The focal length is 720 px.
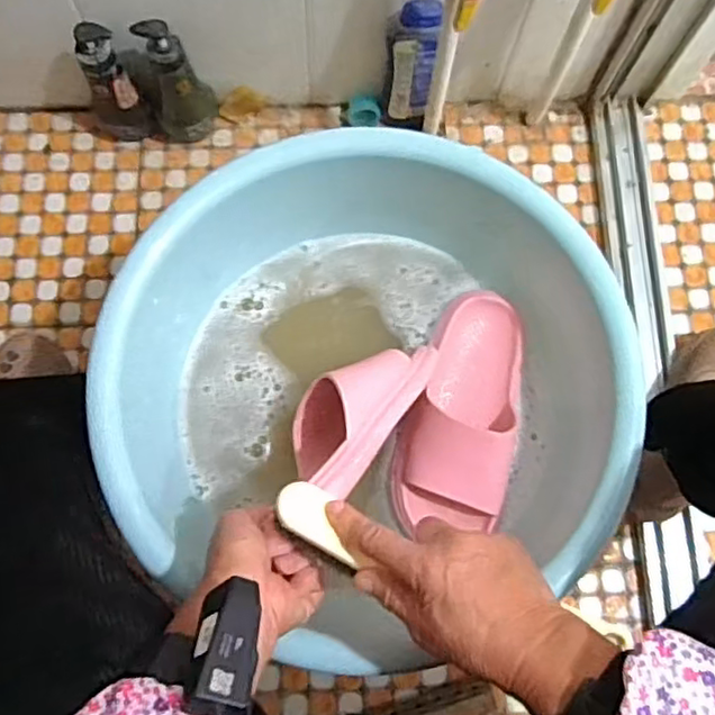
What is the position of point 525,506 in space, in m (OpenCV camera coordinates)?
(0.157, 0.139, 0.671)

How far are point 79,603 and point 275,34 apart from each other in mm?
683

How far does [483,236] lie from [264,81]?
0.418 meters

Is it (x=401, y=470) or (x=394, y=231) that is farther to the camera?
(x=394, y=231)

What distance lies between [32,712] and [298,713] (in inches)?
17.68

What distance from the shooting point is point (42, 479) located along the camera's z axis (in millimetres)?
431

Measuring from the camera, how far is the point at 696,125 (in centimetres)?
96.5

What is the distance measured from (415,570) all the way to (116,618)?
0.577 feet

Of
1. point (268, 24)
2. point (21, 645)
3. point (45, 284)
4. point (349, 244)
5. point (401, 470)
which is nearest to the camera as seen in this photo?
point (21, 645)

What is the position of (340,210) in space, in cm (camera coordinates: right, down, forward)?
(-1.8, -15.1, 74.2)

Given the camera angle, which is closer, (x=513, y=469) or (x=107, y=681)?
(x=107, y=681)

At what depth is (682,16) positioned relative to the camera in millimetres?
794

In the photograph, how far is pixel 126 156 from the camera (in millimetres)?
956

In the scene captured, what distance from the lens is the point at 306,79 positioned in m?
0.929

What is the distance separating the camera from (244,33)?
84.7 centimetres

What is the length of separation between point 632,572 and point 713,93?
25.48 inches

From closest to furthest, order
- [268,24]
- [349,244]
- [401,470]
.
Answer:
[401,470] < [349,244] < [268,24]

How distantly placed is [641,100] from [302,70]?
440mm

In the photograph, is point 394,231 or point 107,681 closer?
point 107,681

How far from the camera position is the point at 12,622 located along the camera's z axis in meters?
0.389

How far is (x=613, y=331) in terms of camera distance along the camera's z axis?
1.943 feet

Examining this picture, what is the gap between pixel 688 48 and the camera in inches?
34.44

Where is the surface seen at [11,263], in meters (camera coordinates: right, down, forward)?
(-0.445, -0.121, 0.924)
